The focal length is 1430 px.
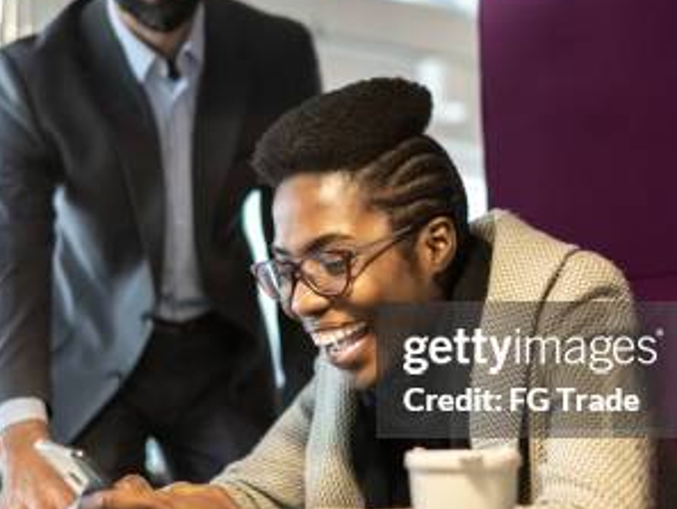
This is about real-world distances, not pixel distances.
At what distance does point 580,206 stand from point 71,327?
0.78 m

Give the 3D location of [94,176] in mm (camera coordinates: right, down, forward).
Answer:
(-370, -117, 2149)

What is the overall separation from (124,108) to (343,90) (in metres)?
0.73

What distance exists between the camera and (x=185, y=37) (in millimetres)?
2246

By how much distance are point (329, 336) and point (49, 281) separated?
0.81m

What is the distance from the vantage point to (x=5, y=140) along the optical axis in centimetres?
217

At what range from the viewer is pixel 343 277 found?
1413 millimetres

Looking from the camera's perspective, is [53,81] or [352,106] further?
[53,81]

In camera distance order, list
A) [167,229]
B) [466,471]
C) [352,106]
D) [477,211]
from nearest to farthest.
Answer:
[466,471]
[352,106]
[477,211]
[167,229]

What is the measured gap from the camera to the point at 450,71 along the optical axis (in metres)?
9.38

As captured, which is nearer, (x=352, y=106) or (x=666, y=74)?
(x=352, y=106)

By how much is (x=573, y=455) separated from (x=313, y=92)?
1229 mm

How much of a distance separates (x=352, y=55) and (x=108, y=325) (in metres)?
6.99

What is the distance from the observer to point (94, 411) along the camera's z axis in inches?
82.2

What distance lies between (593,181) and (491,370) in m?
0.75

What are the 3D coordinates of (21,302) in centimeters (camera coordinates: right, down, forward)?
(-46, 7, 206)

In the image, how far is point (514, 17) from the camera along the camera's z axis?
7.26 feet

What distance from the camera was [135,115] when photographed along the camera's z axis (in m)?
2.17

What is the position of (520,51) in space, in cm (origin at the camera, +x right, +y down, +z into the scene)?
(28, -31, 219)

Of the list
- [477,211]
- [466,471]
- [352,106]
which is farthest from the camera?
[477,211]

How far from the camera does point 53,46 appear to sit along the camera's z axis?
220cm

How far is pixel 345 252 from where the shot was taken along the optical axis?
4.64ft

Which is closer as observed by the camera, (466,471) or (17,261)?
(466,471)
